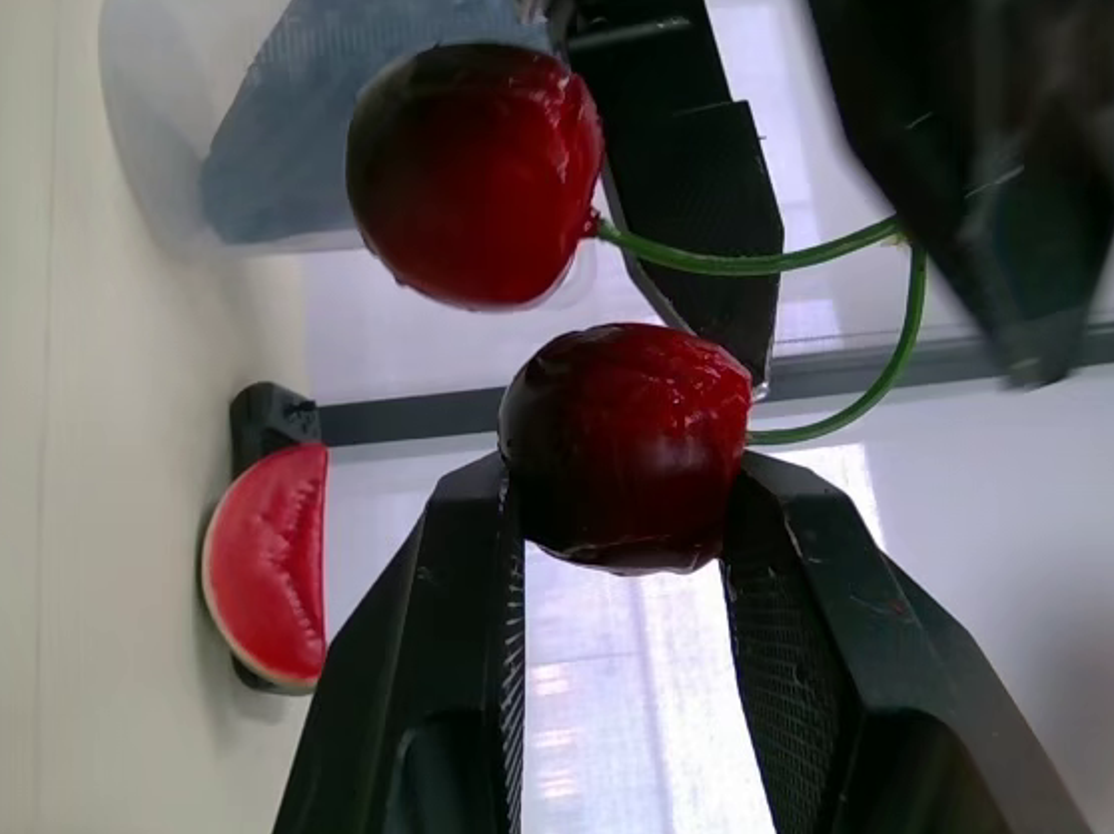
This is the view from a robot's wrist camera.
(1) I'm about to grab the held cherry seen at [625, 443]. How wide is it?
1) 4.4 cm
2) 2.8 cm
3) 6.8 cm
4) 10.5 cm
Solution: 2) 2.8 cm
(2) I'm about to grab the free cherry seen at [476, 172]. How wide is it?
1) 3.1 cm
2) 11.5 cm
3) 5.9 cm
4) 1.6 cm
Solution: 1) 3.1 cm
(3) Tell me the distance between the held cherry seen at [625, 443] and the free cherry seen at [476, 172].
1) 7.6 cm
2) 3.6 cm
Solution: 2) 3.6 cm
